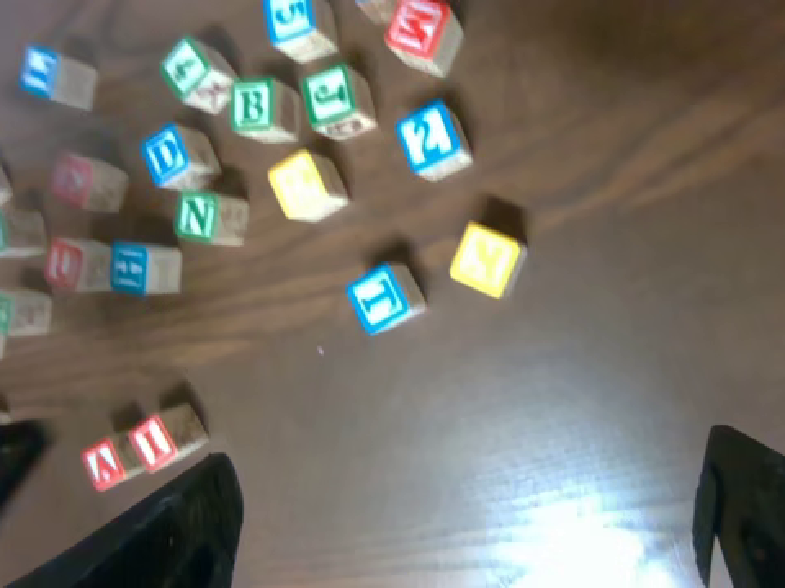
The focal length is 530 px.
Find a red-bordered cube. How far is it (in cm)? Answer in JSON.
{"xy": [152, 440], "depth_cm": 34.7}
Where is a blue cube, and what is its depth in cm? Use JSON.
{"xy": [432, 136], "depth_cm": 28.7}
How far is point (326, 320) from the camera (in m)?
0.34
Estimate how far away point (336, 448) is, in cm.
34.4
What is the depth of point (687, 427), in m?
0.29
